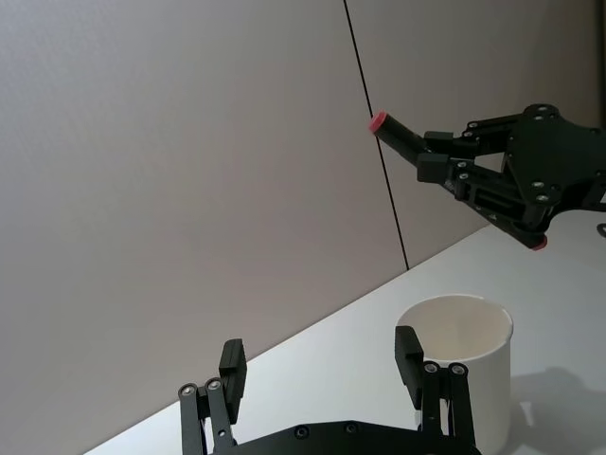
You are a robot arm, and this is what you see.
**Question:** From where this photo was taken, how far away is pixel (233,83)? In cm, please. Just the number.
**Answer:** 44.8

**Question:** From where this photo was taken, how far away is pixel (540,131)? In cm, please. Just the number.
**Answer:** 21.4

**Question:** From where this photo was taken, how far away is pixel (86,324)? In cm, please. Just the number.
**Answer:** 41.0

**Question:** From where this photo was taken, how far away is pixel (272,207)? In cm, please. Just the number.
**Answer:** 49.5

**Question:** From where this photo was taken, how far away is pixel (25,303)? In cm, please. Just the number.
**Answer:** 38.0

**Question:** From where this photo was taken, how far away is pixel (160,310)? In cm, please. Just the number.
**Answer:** 44.6

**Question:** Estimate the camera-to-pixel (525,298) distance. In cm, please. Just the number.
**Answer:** 47.1

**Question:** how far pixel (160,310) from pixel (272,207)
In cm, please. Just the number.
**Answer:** 18.7

